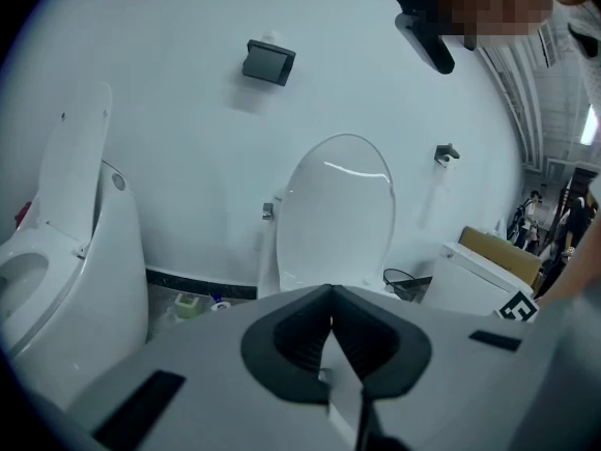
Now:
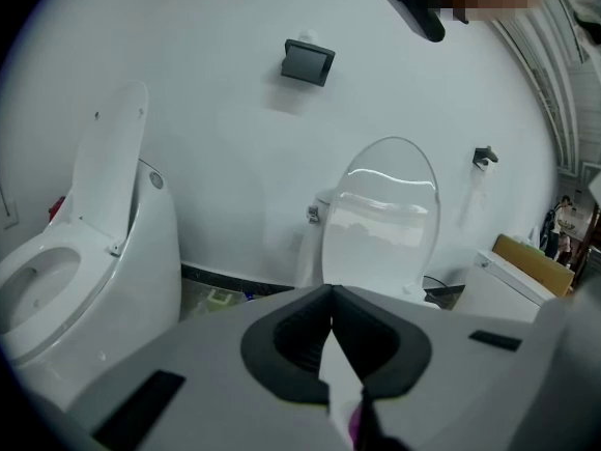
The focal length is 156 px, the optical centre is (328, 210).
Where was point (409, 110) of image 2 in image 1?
[370, 109]
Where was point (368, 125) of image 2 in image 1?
[328, 124]
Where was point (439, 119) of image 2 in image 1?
[400, 118]
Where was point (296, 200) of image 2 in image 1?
[256, 199]
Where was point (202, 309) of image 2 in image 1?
[172, 314]
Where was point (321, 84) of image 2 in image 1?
[282, 83]
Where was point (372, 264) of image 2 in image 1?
[329, 258]
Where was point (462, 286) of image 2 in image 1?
[430, 278]
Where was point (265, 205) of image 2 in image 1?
[226, 205]
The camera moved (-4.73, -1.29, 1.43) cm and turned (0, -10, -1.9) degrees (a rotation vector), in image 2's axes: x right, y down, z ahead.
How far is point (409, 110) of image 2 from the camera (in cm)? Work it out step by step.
Match in image 1: (370, 109)
Lens distortion: too large to triangulate
Depth ≈ 59.3 cm
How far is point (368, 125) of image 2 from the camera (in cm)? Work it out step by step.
Match in image 1: (328, 124)
Lens distortion: too large to triangulate
Depth ≈ 58.8 cm
